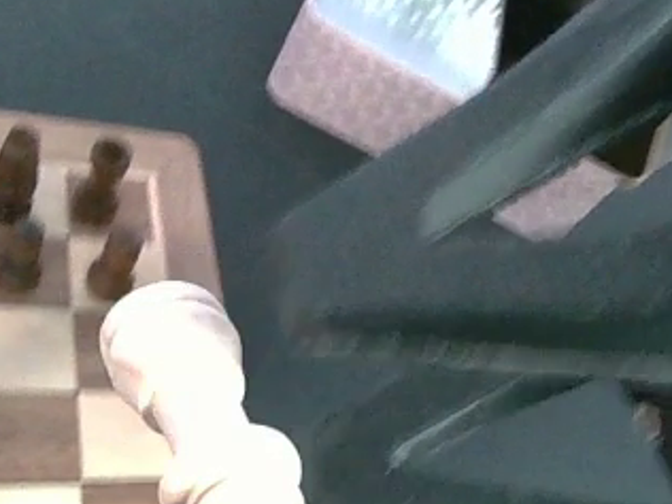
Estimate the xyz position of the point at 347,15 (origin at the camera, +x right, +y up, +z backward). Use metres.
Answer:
(0.006, 0.133, -0.481)

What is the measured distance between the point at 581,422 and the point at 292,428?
14.2 centimetres

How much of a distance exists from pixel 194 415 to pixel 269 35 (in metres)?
0.367

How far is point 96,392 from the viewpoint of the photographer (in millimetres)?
252

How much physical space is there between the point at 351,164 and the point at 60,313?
0.593 ft

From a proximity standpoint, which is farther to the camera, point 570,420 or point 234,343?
point 570,420

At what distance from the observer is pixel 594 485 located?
0.353m

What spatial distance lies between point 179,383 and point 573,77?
5.5cm

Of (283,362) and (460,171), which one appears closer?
(460,171)

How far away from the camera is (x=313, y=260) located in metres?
0.083

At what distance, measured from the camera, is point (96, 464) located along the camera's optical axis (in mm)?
239

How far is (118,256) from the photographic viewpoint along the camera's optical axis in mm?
260

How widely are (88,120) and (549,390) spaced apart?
265mm

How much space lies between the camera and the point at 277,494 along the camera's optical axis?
0.274ft

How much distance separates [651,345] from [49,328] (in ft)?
0.718

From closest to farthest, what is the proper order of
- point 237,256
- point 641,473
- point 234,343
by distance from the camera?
point 234,343 → point 237,256 → point 641,473

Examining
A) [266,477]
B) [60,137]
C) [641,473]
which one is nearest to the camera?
[266,477]

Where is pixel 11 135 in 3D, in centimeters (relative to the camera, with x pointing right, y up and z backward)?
(-10.0, 3.6, -25.2)

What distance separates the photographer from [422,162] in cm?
8.8

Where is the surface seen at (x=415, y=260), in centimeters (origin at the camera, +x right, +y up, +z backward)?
(0.7, -0.1, -8.0)

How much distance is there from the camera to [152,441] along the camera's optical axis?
0.823 feet

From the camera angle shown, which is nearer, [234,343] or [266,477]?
[266,477]

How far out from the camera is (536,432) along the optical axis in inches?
14.00
